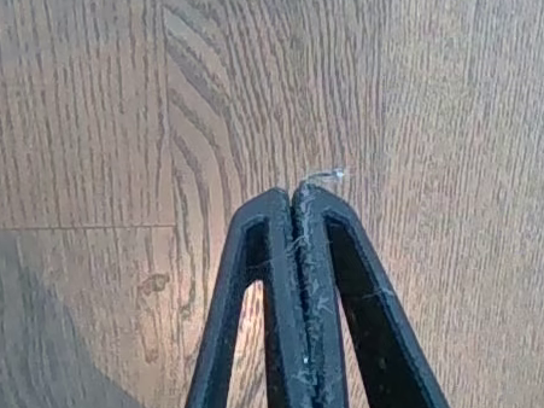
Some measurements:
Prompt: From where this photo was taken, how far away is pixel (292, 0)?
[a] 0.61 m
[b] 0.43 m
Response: [b] 0.43 m

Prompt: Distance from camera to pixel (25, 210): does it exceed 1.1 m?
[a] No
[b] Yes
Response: [a] No

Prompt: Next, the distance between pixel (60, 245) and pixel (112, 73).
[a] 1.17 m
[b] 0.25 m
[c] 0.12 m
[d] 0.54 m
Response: [c] 0.12 m

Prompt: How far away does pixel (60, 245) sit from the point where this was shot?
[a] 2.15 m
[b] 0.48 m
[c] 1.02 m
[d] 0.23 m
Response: [b] 0.48 m

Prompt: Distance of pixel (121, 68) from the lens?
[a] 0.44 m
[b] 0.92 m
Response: [a] 0.44 m

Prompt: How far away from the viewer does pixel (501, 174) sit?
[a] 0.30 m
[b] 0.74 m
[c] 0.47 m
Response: [c] 0.47 m

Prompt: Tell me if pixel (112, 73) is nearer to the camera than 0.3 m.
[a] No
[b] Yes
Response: [a] No

